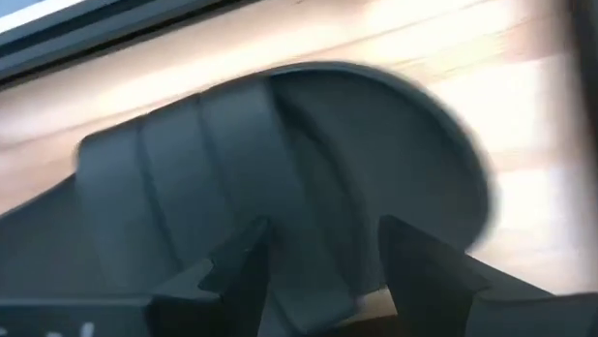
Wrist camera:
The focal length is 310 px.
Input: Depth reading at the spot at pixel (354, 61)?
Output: approx. 14.9 cm
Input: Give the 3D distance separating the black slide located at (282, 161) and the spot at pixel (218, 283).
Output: approx. 6.5 cm
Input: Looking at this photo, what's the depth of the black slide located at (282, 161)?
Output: approx. 12.0 cm
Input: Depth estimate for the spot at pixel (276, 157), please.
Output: approx. 12.0 cm
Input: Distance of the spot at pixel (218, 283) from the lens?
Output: approx. 6.1 cm
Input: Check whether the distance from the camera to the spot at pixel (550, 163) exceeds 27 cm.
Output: no
